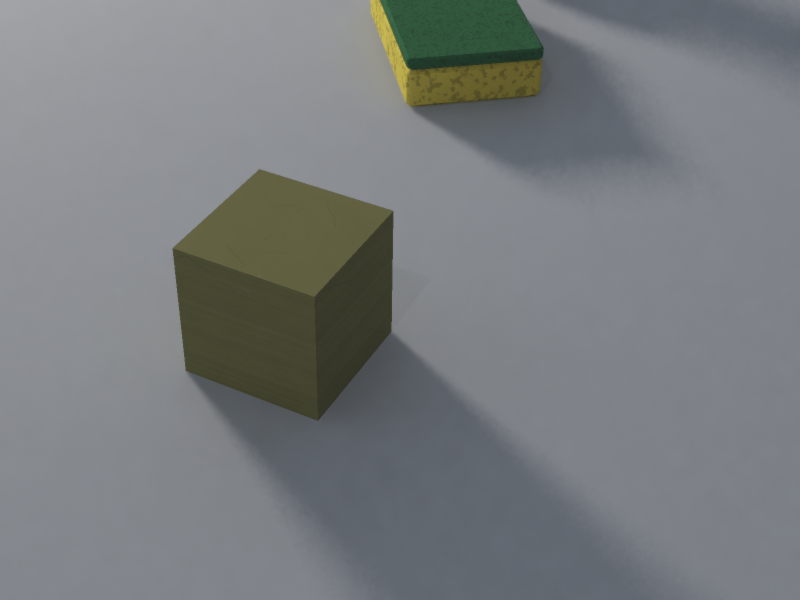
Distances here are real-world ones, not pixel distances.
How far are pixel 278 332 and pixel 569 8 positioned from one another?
13.06 inches

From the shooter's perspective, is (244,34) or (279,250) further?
(244,34)

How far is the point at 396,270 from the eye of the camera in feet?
1.75

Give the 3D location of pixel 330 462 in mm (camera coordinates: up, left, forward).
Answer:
(-54, 23, 453)

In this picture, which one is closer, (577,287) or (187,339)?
(187,339)

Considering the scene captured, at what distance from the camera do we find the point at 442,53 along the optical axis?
2.029 ft

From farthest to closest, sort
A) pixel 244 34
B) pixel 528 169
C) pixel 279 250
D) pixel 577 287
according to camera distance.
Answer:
pixel 244 34 > pixel 528 169 > pixel 577 287 > pixel 279 250

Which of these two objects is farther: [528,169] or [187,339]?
[528,169]

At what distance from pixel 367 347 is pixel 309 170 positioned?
4.98 inches

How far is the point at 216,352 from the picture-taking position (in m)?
0.47

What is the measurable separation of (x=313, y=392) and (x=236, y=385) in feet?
0.11

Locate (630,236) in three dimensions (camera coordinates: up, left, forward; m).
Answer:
(0.026, -0.093, 0.555)

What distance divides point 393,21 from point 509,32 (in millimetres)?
55

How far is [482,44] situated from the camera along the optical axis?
0.63m

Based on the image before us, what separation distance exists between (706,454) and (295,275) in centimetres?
14.9

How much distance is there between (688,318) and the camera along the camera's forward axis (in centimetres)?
51.4

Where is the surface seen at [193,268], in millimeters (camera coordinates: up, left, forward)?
(10, 68, 454)

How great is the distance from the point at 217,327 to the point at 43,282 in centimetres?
9.7

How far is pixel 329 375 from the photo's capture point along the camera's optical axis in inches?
18.30

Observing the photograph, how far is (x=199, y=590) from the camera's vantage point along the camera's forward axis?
16.15 inches

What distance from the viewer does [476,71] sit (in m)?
0.62

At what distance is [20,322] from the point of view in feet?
1.66

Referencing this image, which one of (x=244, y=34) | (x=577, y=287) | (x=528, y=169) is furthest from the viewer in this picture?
(x=244, y=34)
